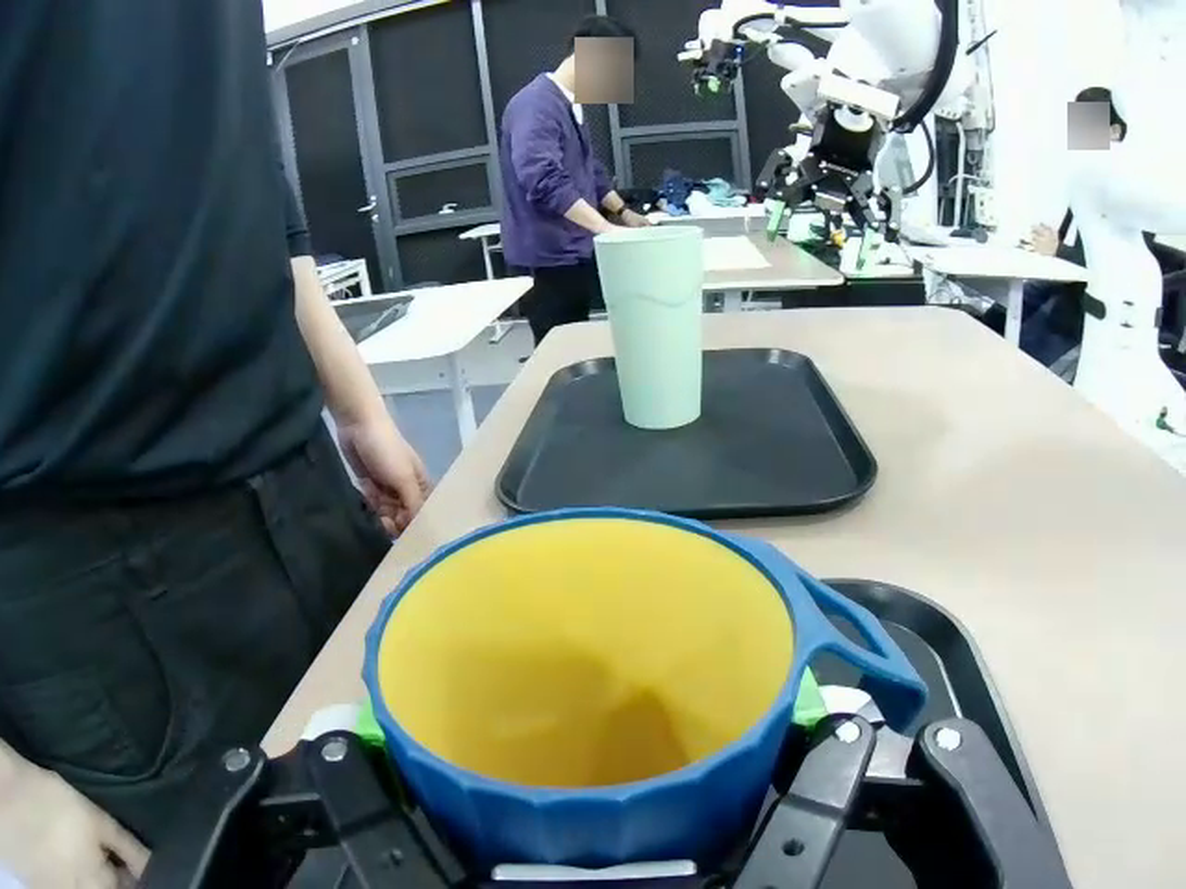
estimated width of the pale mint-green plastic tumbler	3 inches
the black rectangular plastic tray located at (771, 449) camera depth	19 inches
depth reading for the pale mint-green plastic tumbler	19 inches
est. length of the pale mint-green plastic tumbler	6 inches
